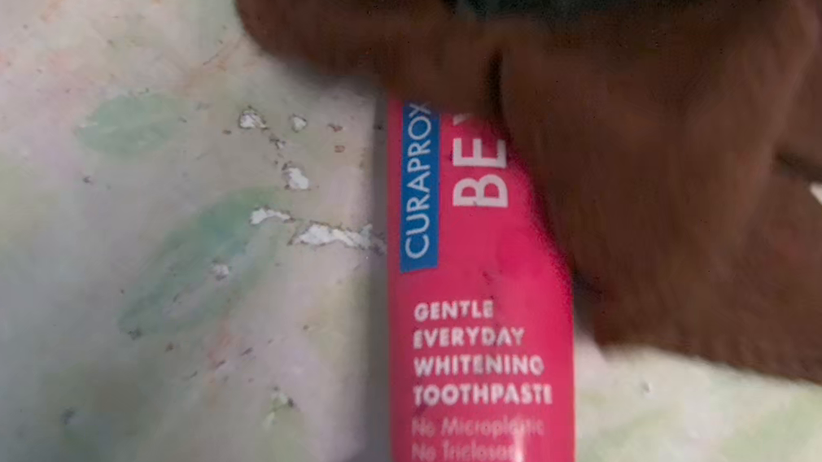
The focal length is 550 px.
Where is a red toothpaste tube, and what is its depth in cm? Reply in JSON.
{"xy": [478, 269], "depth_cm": 8.5}
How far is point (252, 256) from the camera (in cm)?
10.6
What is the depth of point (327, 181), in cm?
11.1
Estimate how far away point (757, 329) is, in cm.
10.5
